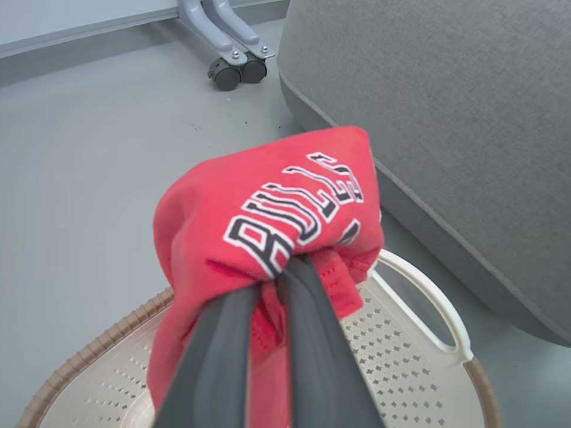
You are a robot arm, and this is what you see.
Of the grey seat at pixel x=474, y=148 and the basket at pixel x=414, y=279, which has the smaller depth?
the basket

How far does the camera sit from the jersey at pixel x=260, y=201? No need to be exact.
8 centimetres

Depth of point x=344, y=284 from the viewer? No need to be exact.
11 centimetres

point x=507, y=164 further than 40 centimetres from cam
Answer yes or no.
no

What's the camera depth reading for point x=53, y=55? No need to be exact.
51 centimetres

